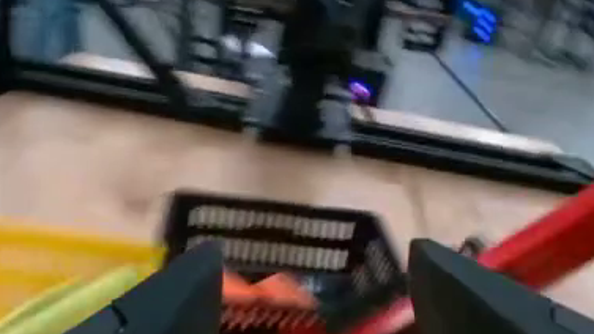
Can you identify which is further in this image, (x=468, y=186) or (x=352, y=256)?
(x=468, y=186)

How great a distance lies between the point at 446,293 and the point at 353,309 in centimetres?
10.7

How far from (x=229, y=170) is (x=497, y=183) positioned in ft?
1.038

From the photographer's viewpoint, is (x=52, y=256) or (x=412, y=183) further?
(x=412, y=183)

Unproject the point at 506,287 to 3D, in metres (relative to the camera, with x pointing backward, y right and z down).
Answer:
(-0.082, 0.033, 0.019)

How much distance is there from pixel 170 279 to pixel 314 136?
0.503 m

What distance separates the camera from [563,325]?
6.9 cm

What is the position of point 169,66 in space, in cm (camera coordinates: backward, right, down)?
(-57.9, -14.6, -11.4)

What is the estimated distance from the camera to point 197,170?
1.638 feet

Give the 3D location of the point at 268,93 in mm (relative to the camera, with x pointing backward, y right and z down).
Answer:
(-640, -36, -91)

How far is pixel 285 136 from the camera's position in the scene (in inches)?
22.91

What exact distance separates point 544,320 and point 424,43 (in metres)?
0.385

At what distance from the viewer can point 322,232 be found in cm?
38.0

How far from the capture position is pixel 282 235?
377 mm

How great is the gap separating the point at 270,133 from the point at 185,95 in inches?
4.25

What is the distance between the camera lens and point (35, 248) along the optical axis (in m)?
0.282

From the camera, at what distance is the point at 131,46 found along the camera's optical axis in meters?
0.560

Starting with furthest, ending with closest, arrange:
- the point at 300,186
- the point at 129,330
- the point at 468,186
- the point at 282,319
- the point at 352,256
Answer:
the point at 468,186 → the point at 300,186 → the point at 352,256 → the point at 282,319 → the point at 129,330

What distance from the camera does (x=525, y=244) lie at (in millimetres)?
171

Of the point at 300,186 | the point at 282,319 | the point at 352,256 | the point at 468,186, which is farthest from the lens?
the point at 468,186

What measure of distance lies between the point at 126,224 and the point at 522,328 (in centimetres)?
36.9

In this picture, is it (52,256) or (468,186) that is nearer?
(52,256)

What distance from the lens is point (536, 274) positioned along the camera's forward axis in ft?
0.560
